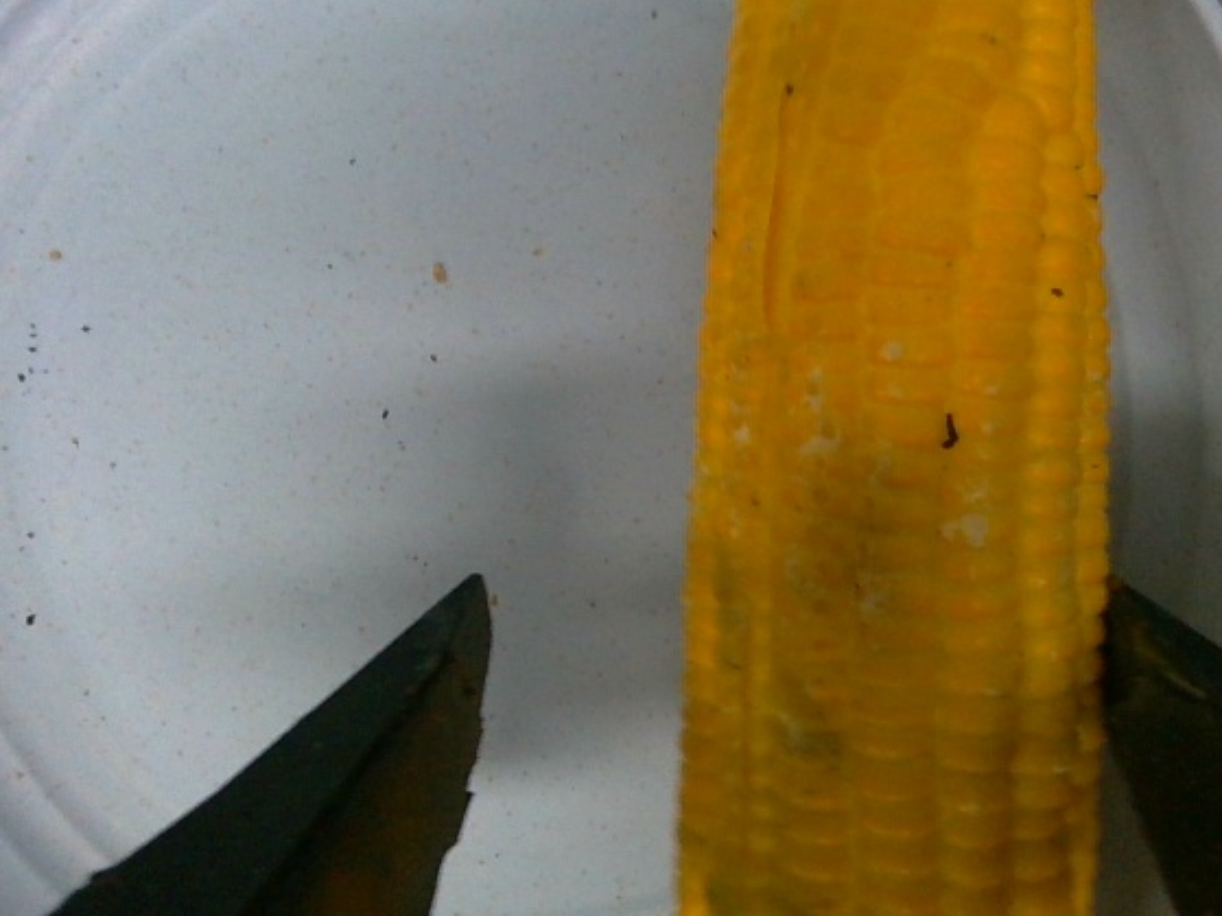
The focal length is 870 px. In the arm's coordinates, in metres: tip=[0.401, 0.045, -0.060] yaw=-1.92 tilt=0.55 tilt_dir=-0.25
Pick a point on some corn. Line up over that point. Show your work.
Corn: pixel (890, 742)
Spot straight below the gripper: (768, 596)
Gap right in the image ≈ 0.012 m
Gap up in the image ≈ -0.012 m
Image right, in the arm's axes = (cos(yaw), sin(yaw)) = (cos(-1.92), sin(-1.92)) = (-0.342, -0.940)
Image up, in the arm's axes = (-sin(yaw), cos(yaw)) = (0.940, -0.342)
Move = gap right · image right + gap up · image up = 0.012 · (-0.342, -0.940) + (-0.012) · (0.940, -0.342) = (-0.015, -0.007) m
Target = tip + move = (0.401, 0.045) + (-0.015, -0.007) = (0.386, 0.038) m
Distance to move = √((-0.015)² + (-0.007)²) = 0.017 m
Already lined up (within 0.02 m)? 0.017 < 0.02, so yes
